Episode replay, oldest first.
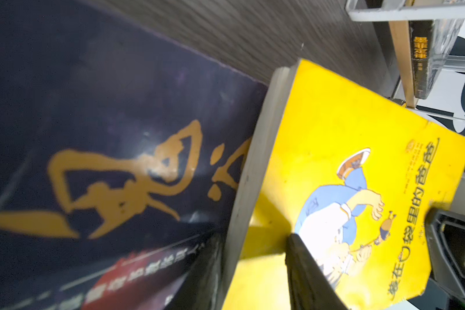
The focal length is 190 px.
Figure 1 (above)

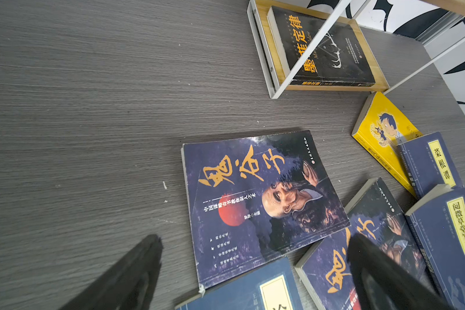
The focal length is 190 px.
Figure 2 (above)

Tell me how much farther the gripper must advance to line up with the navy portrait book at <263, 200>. ~13.5 cm
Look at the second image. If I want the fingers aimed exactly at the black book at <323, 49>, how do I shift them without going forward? 13.8 cm to the right, 5.7 cm up
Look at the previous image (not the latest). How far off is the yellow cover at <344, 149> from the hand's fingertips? ~6.3 cm
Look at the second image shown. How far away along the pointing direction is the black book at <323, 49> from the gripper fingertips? ~33.7 cm
